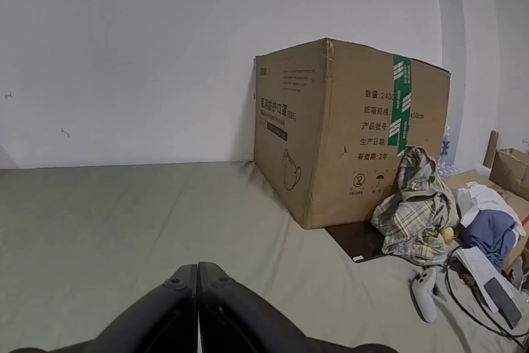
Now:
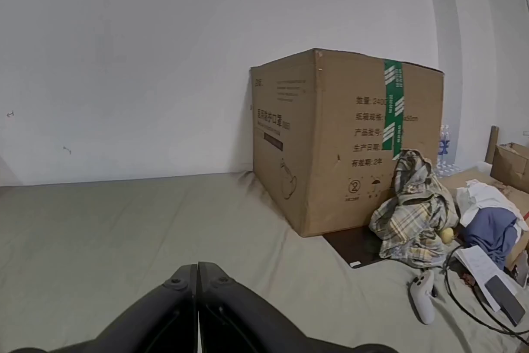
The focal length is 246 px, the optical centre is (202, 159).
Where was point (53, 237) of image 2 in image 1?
[48, 223]
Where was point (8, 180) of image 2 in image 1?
[4, 163]
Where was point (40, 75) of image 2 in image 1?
[40, 57]
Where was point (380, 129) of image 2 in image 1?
[387, 124]
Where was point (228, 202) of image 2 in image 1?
[229, 191]
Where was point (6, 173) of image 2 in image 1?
[2, 155]
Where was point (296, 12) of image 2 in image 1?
[303, 3]
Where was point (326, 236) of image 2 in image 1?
[328, 229]
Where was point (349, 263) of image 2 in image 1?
[352, 257]
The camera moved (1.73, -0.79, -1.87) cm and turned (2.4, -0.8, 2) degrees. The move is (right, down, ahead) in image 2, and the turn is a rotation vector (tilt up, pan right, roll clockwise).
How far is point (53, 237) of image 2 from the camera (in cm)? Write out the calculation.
Match in image 1: (48, 223)
Lens distortion: too large to triangulate
Depth by eye ≈ 64.7 cm
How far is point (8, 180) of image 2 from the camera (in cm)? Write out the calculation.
Match in image 1: (4, 163)
Lens distortion: too large to triangulate
Depth by eye ≈ 112.5 cm
